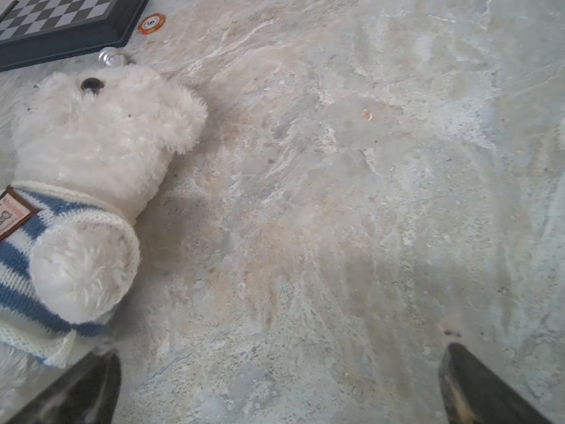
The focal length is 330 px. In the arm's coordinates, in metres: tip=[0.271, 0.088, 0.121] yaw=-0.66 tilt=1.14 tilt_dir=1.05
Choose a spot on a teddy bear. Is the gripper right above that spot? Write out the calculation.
Teddy bear: pixel (30, 272)
Spot straight below the gripper: (325, 402)
Offset right in the image ~ -0.137 m
Offset up in the image ~ 0.051 m
Image right, in the arm's axes = (cos(yaw), sin(yaw)) = (cos(-0.66), sin(-0.66)) = (0.790, -0.613)
Image up, in the arm's axes = (-sin(yaw), cos(yaw)) = (0.613, 0.790)
Move = offset right * image right + offset up * image up = -0.137 * (0.790, -0.613) + 0.051 * (0.613, 0.790) = (-0.077, 0.124) m
Goal = tip + move = (0.271, 0.088) + (-0.077, 0.124) = (0.194, 0.212) m
Distance to move = sqrt((-0.077)**2 + 0.124**2) = 0.146 m
Lined up (within 0.02 m)? 0.146 >= 0.02, so no
